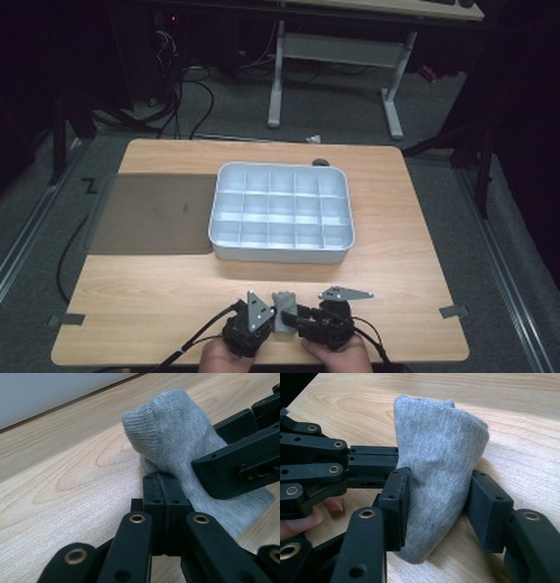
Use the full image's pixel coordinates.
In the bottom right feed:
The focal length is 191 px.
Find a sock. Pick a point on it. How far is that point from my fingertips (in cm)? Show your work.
Where the fingertips would meet: at (436, 492), depth ~ 11.2 cm
Sock: at (437, 439), depth ~ 8.4 cm
Ahead = object depth - fingertip depth = 8.4 - 11.2 = -2.8 cm
Right of the fingertips ~ -0.1 cm
Down from the fingertips ~ -2.6 cm
Total distance = sqrt(ahead**2 + right**2 + down**2) = sqrt((-2.8)**2 + (-0.1)**2 + (-2.6)**2) = 3.8 cm
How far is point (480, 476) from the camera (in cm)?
8.7
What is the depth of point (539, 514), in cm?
6.6
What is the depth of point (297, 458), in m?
0.113
